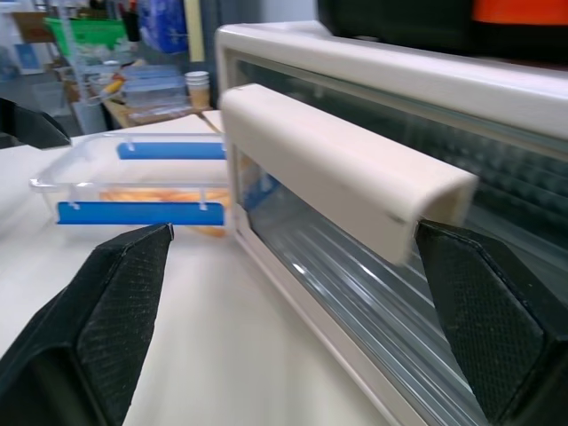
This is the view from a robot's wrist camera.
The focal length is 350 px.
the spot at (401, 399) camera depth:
17 cm
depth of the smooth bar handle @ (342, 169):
12 cm
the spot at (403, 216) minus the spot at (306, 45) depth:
-7 cm
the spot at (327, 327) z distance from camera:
22 cm
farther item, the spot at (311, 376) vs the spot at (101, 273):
The spot at (311, 376)
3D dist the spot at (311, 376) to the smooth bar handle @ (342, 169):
16 cm
